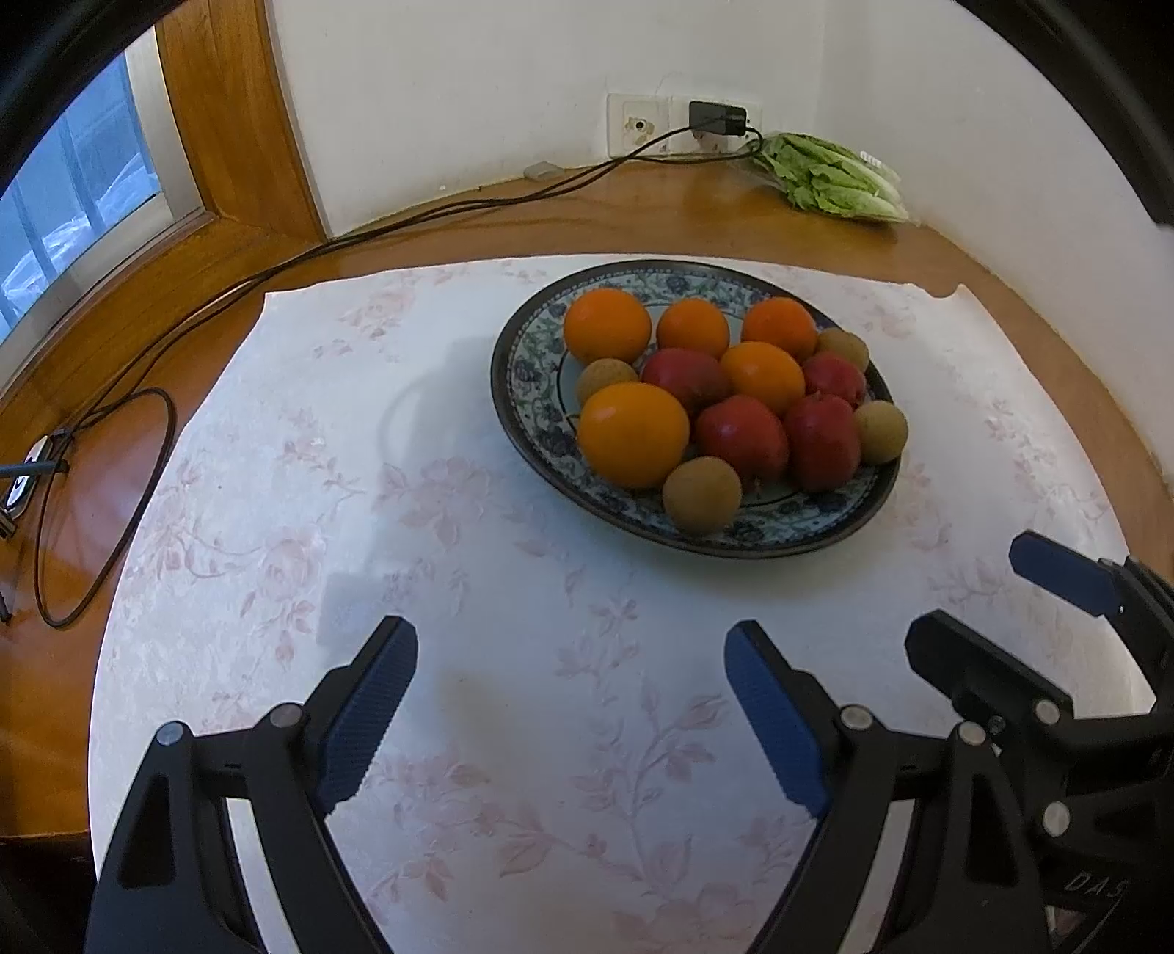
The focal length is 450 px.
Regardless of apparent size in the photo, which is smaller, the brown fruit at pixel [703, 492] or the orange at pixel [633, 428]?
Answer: brown fruit
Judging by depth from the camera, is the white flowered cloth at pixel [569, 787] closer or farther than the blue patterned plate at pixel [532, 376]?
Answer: closer
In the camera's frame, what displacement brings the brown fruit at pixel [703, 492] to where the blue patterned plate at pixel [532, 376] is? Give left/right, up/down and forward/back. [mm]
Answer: 53 left, 49 up, 54 forward
